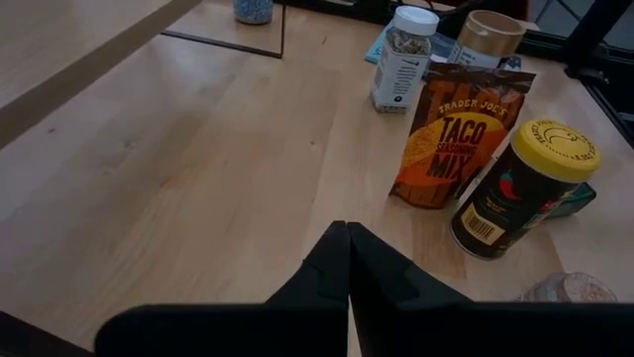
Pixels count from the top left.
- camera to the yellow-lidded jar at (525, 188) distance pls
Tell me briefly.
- Looks like 207 mm.
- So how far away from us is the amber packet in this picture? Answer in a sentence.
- I'd say 249 mm.
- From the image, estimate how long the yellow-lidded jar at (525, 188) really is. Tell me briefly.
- 113 mm.
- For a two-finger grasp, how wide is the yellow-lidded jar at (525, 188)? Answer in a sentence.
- I'd estimate 47 mm.
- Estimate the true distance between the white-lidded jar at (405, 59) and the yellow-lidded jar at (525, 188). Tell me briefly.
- Roughly 188 mm in a straight line.
